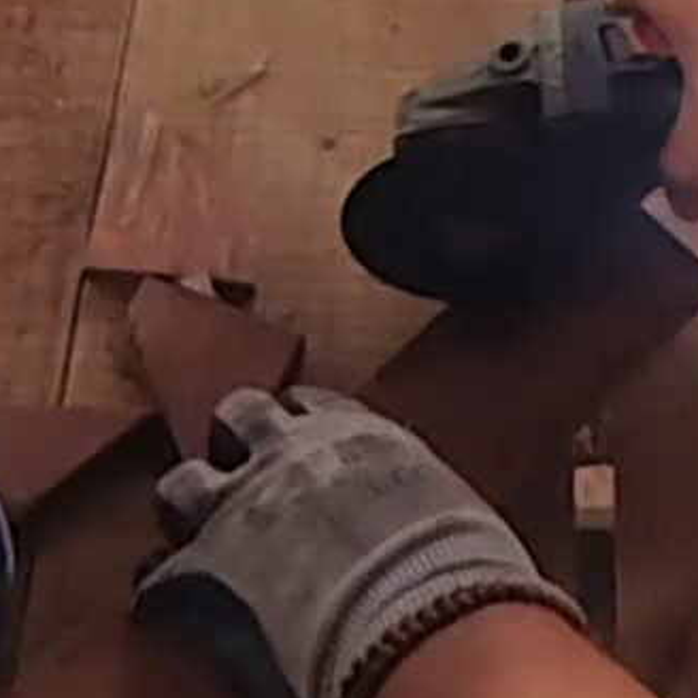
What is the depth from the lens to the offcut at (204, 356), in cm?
51.9
